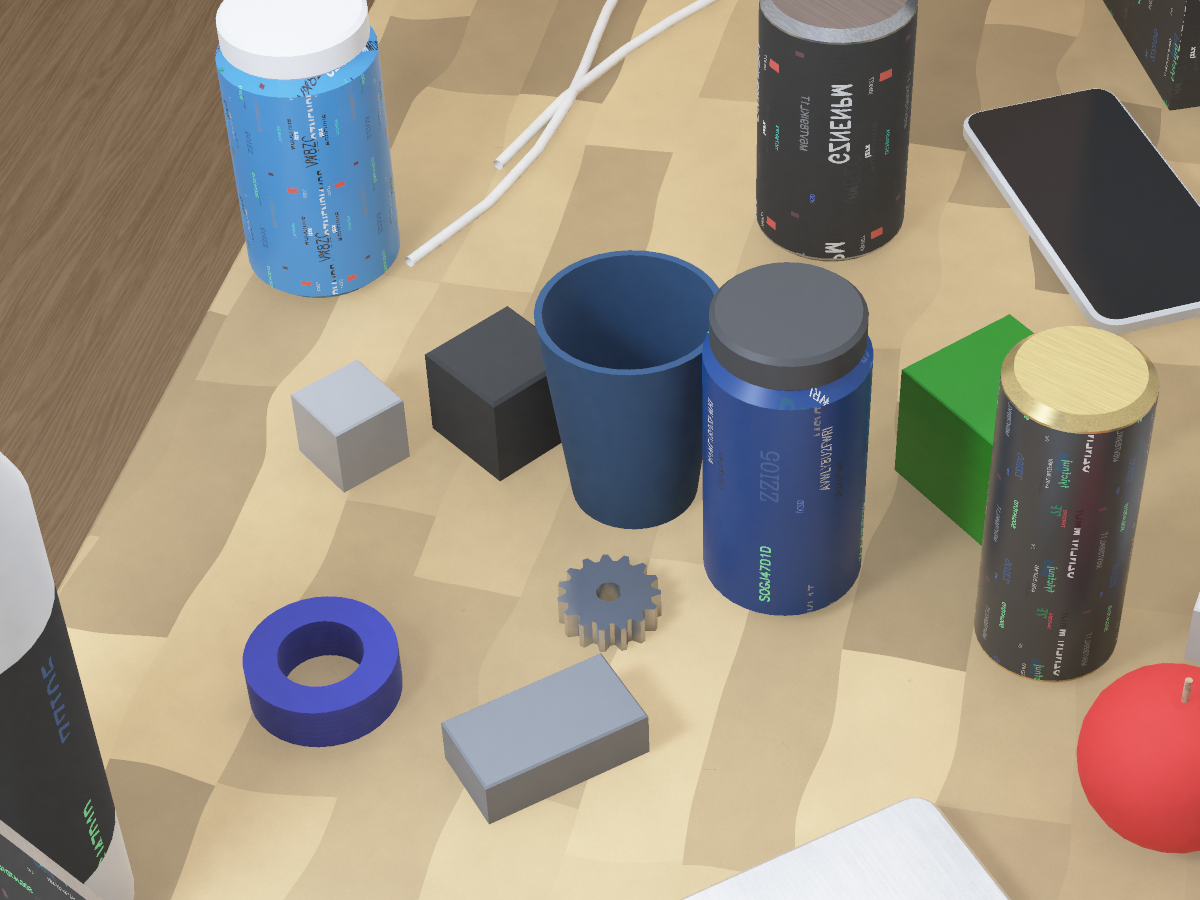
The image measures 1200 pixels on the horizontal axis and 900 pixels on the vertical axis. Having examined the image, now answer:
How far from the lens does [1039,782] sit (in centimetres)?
87.7

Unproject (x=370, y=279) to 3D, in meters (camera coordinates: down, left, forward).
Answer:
(-0.074, 0.100, 1.079)

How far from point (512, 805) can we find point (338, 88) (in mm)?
313

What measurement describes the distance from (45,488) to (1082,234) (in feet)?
3.644

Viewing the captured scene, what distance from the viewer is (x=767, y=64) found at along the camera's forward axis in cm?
103.5

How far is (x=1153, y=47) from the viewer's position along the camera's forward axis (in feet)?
3.834

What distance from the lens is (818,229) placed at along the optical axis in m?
1.073

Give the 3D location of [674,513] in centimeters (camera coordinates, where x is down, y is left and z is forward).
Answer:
(2.5, -2.9, 97.5)

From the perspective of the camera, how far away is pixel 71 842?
31.24 inches

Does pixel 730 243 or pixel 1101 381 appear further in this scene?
pixel 730 243

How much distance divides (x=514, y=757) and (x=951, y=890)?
157mm

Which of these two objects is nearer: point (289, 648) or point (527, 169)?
point (289, 648)

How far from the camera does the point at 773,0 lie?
1.022 m

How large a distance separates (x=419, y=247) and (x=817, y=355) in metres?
0.301

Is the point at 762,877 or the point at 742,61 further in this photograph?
the point at 742,61

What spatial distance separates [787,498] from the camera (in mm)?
887

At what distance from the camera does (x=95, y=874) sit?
81.4 cm
